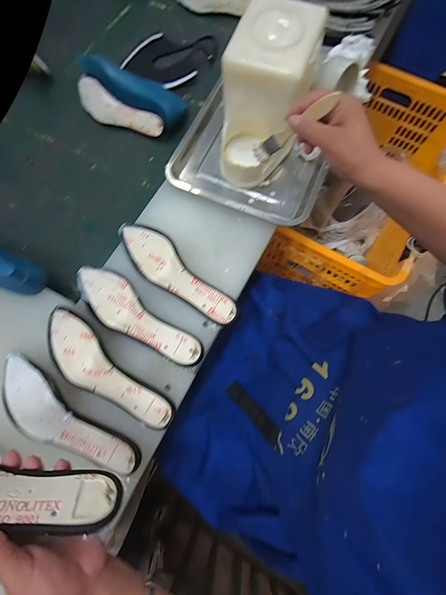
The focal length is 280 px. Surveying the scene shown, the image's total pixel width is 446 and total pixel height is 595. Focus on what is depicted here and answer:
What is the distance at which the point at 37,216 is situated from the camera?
0.600 m

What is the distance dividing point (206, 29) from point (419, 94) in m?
0.638

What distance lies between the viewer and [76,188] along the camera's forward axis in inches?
24.46

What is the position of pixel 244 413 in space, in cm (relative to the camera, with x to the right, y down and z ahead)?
(3.6, 19.3, 46.1)

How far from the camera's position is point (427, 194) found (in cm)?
33.2

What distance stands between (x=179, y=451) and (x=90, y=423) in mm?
163

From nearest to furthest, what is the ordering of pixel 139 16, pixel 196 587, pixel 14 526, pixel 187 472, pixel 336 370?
pixel 14 526 < pixel 336 370 < pixel 187 472 < pixel 196 587 < pixel 139 16

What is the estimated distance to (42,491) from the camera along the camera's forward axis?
272 millimetres

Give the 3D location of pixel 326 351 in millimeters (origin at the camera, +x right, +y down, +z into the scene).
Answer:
(145, 75, 387)

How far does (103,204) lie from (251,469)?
58.0 centimetres

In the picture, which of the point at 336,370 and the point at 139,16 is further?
the point at 139,16

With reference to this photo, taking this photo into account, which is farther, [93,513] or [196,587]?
[196,587]

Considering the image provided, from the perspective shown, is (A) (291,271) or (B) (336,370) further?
(A) (291,271)

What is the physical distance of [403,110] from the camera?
0.865m

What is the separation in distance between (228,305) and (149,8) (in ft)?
3.073

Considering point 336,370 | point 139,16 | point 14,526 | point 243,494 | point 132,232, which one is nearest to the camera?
point 14,526

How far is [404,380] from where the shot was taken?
0.723 feet

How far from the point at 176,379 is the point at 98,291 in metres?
0.202

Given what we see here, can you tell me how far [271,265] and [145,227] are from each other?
0.461 metres

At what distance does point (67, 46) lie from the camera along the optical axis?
74.1 centimetres

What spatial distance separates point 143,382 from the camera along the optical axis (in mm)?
438

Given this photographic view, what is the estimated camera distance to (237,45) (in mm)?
420

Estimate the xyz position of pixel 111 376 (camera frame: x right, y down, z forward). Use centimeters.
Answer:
(-17.0, 12.0, 42.3)
